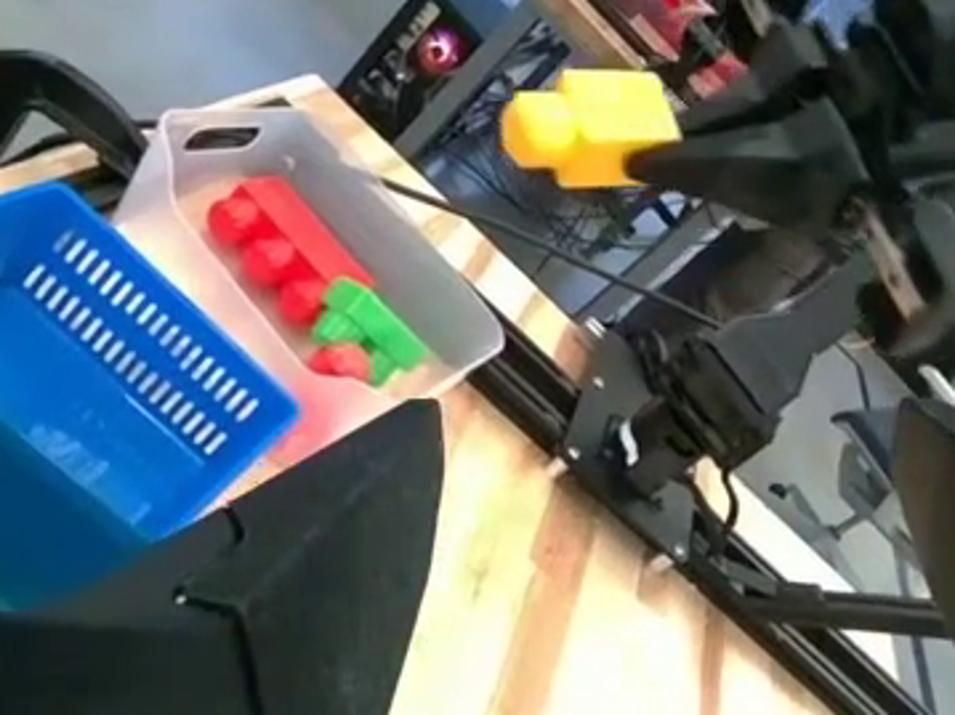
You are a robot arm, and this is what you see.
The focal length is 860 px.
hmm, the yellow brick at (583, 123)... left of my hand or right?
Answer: left
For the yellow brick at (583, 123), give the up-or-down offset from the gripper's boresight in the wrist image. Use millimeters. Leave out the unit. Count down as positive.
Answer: -6
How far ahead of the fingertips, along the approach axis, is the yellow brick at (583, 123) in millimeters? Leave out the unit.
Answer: 215
